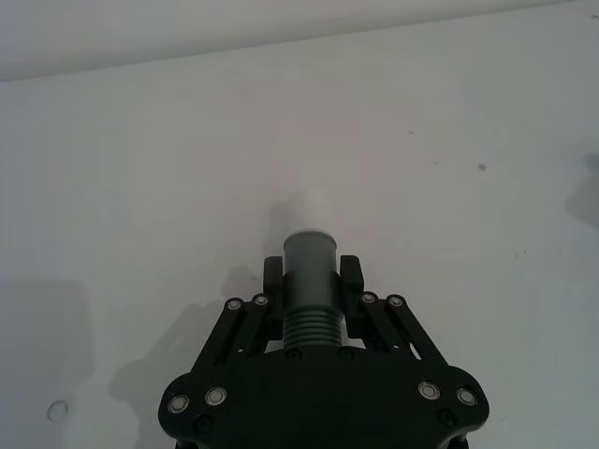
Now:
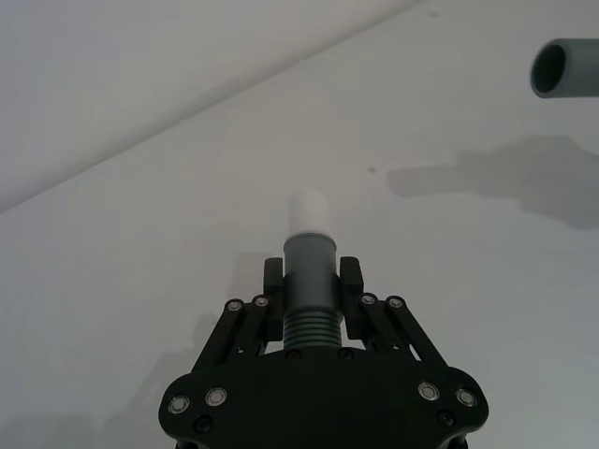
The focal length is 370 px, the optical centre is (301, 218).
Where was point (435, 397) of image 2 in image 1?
on the gripper
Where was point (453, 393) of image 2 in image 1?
on the gripper
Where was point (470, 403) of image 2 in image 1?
on the gripper
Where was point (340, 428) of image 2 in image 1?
on the gripper
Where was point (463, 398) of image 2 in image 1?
on the gripper
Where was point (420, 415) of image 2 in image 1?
on the gripper
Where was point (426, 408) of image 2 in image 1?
on the gripper
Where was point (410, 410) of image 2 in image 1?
on the gripper
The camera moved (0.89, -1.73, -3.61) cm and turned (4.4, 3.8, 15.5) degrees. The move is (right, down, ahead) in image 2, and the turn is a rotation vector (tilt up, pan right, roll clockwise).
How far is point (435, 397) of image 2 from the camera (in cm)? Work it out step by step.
In image 1: it moves with the camera, so can't triangulate
Estimated depth ≈ 9.7 cm
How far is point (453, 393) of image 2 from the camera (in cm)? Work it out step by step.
In image 1: it moves with the camera, so can't triangulate
Estimated depth ≈ 9.8 cm
